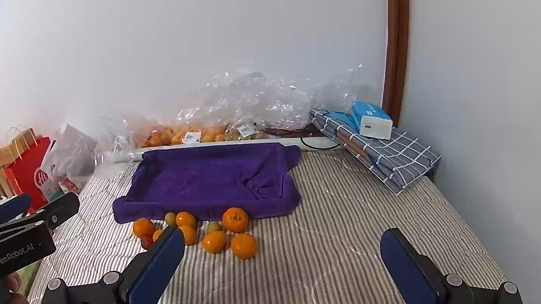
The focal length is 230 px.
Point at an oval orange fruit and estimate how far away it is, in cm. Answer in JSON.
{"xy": [243, 244], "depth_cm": 32.8}
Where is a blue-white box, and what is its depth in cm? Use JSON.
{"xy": [374, 123], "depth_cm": 56.2}
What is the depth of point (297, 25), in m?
0.607
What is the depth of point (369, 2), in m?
0.580
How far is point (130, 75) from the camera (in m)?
0.594
